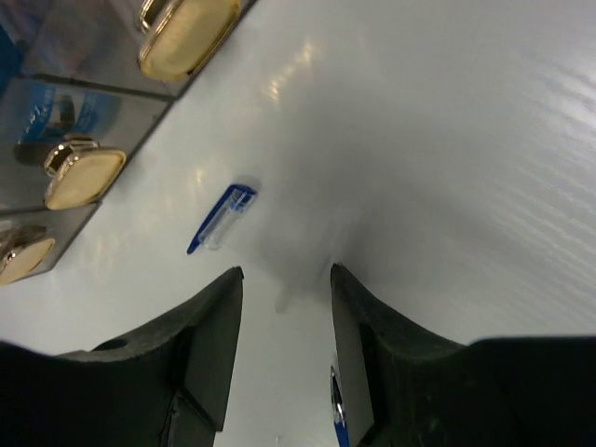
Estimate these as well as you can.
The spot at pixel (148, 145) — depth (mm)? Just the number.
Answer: 183
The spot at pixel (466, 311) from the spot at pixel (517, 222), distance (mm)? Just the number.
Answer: 37
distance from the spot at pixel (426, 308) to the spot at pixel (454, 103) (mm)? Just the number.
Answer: 74
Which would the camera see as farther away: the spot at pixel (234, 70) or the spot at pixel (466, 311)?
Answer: spot at pixel (234, 70)
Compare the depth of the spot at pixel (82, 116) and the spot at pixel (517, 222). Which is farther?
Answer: spot at pixel (82, 116)
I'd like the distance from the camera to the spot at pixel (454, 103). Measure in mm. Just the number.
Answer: 123
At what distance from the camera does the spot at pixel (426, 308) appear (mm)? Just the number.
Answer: 139
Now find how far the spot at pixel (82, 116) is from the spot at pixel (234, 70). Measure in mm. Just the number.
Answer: 63
